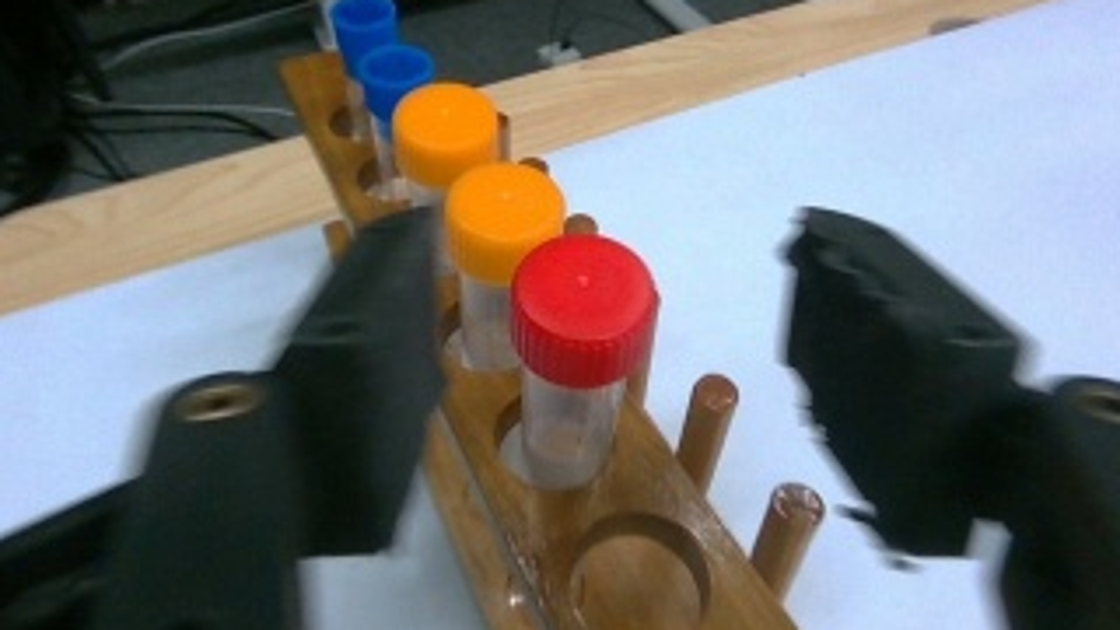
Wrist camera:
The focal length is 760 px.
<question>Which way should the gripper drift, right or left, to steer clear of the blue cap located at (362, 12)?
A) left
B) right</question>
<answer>B</answer>
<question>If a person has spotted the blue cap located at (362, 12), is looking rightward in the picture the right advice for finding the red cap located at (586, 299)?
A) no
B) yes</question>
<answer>B</answer>
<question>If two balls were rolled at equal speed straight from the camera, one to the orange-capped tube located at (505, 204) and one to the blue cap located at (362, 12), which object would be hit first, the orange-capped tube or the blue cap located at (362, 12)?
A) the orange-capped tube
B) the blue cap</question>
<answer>A</answer>
